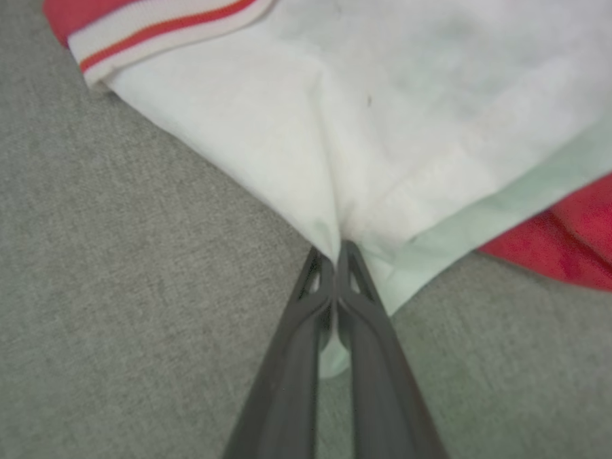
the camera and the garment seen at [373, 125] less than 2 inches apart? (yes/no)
no
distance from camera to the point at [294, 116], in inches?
3.9 inches
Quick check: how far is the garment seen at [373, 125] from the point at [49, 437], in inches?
5.4 inches
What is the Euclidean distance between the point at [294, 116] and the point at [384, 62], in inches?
1.3 inches
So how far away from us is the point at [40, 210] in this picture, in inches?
4.2 inches
